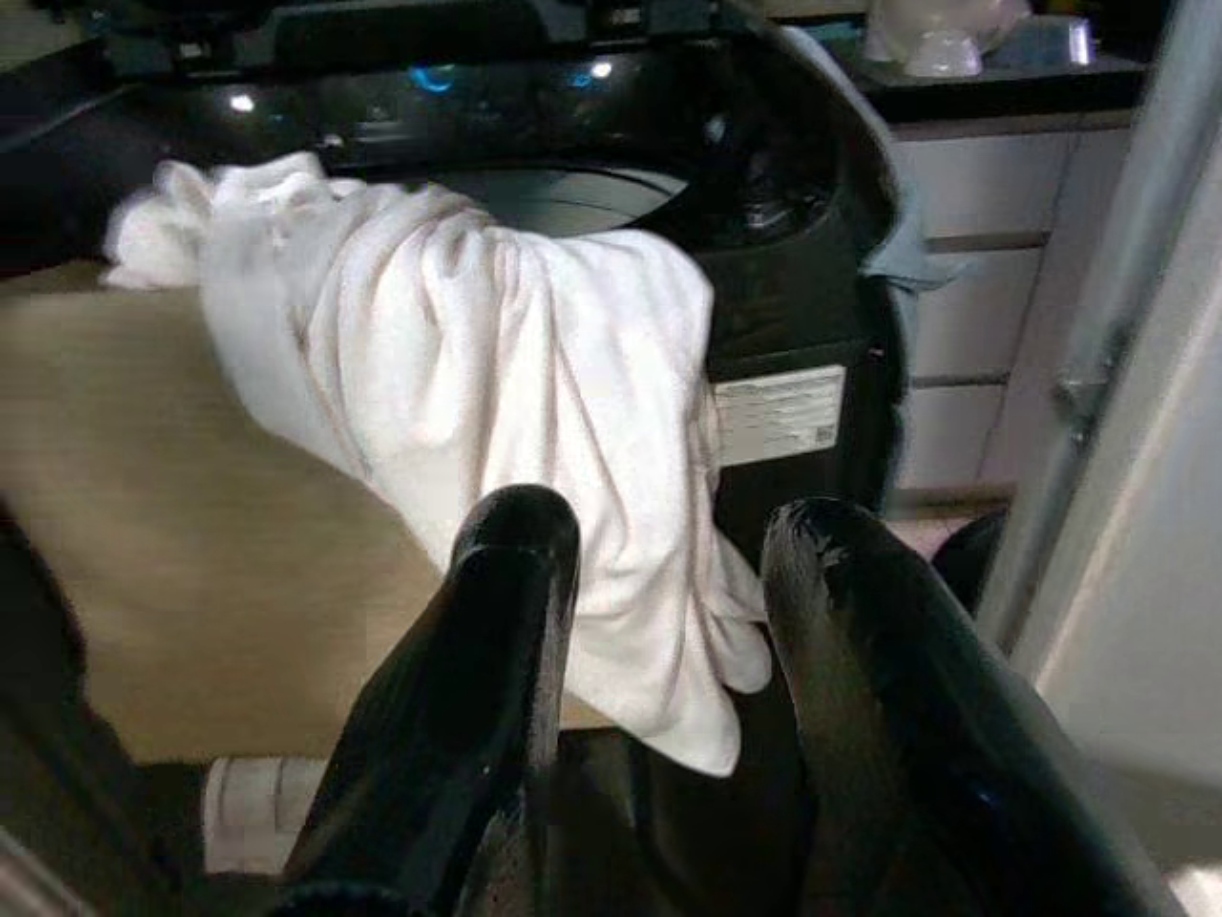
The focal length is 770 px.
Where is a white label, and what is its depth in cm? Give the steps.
Location: (783, 415)
Endpoints: (720, 424), (841, 406)
Span in pixels = √((841 − 720)² + (424 − 406)²) = 122 px
True span ≈ 6.0 cm
Distance from the camera = focal length × true span ÷ span in pixels = 770 × 6.0 ÷ 122 = 37.9 cm
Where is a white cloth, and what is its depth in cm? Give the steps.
Location: (451, 354)
Endpoints: (401, 517), (646, 234)
Span in pixels = √((646 − 401)² + (517 − 234)²) = 374 px
True span ≈ 16.1 cm
Distance from the camera = focal length × true span ÷ span in pixels = 770 × 16.1 ÷ 374 = 33.1 cm
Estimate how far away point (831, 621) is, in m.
0.077
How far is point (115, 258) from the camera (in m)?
0.346
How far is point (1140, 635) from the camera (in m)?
0.309
